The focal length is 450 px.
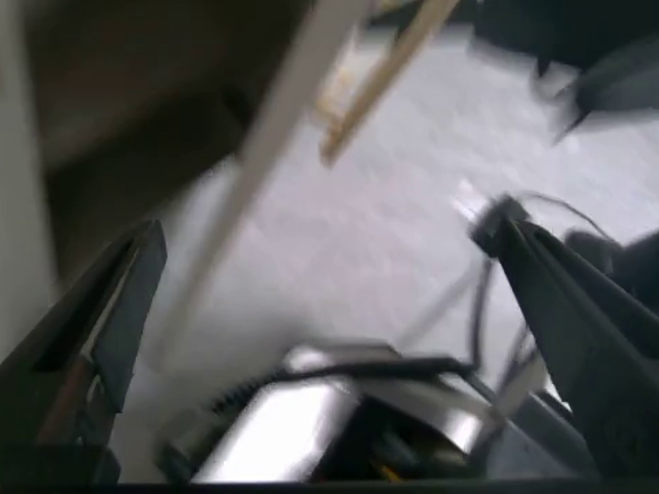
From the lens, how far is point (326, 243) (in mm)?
928

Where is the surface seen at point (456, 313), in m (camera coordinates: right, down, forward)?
(0.291, 0.153, 1.057)

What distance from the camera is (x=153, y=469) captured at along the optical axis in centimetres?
61.4

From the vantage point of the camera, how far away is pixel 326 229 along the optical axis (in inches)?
37.13

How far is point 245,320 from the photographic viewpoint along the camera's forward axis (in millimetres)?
765

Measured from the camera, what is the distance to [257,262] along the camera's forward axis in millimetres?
824

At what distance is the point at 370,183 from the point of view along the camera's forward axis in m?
1.064

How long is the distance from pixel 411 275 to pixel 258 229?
37.5cm

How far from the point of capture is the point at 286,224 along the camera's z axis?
2.937ft

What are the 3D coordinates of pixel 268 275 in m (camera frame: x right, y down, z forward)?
(-0.115, 0.051, 0.828)

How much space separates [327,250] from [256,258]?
0.164 metres

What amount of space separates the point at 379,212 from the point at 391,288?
0.613 feet

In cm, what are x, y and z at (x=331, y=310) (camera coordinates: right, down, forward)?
(0.2, 12.2, 87.1)

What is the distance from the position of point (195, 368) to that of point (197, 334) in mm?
55

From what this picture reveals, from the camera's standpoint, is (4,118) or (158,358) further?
(158,358)

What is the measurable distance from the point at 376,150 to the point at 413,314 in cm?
41.2

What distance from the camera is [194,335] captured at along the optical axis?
2.328ft

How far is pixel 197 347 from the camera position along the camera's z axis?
703 mm

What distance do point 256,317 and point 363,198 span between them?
0.403 m
